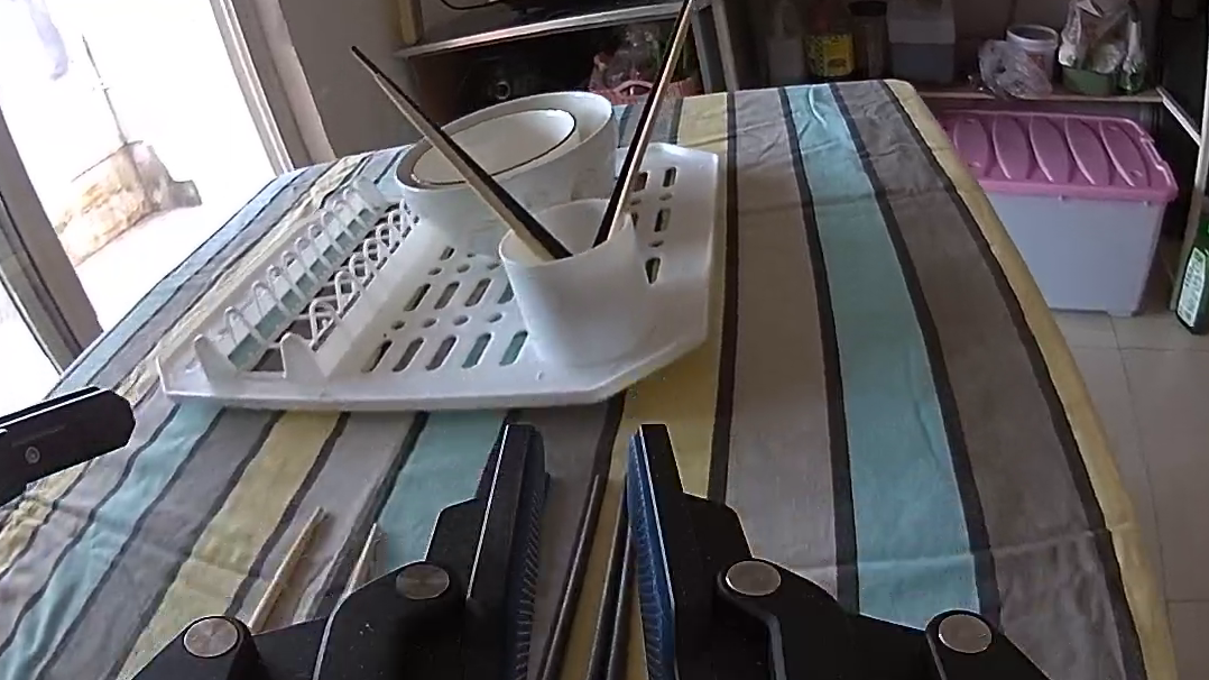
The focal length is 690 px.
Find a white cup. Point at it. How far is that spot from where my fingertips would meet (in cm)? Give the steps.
Where the fingertips would meet: pixel (585, 464), depth ~ 12.9 cm
White cup: pixel (587, 313), depth ~ 32.4 cm
Ahead = object depth - fingertip depth = 32.4 - 12.9 = 19.5 cm
Right of the fingertips ~ 0.2 cm
Down from the fingertips ~ -1.8 cm
Distance = sqrt(ahead**2 + right**2 + down**2) = sqrt(19.5**2 + 0.2**2 + (-1.8)**2) = 19.6 cm
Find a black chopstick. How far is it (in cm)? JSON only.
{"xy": [606, 222], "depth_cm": 34.1}
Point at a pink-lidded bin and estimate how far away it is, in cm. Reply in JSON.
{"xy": [1079, 192], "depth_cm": 102.3}
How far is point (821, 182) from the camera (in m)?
0.47
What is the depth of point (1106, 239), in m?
1.05
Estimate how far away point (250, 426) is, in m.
0.38
